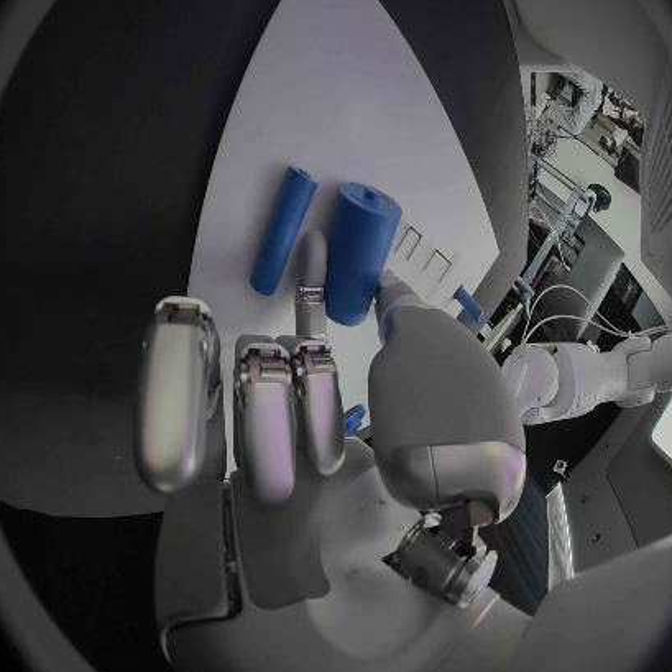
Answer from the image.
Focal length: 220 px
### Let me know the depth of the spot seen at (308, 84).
about 2.6 inches

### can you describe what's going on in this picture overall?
a metallic robot hand is reaching over a pale table, with its thumb and a finger around a thick blue cylinder. a thinner blue cylinder lies beside it, and a few smaller blue pieces are nearby. on the right, there's a cluttered workspace with cables and other equipment.

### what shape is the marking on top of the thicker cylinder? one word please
circle

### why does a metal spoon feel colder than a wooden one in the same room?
metal conducts heat away from your hand faster than wood does.

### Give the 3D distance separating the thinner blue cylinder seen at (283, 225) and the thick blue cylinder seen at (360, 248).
about 1.4 inches

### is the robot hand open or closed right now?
partly closed, around a cylinder

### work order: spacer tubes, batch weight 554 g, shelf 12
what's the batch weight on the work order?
the batch weight is 554 g.

